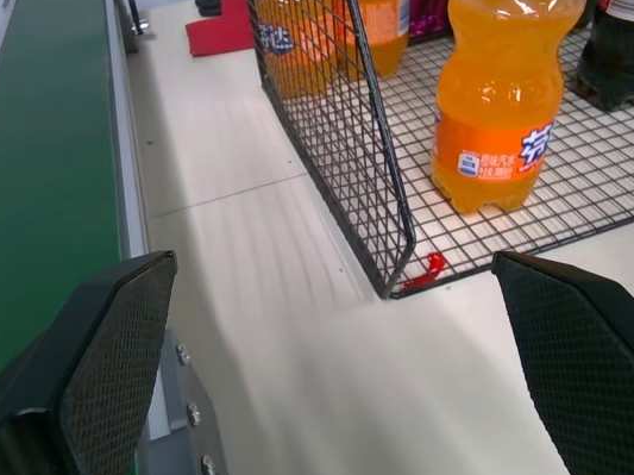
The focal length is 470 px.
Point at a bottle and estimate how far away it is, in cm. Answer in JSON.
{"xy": [500, 95], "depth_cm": 22.8}
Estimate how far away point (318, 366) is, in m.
0.23
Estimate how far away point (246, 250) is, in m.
0.29
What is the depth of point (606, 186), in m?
0.29
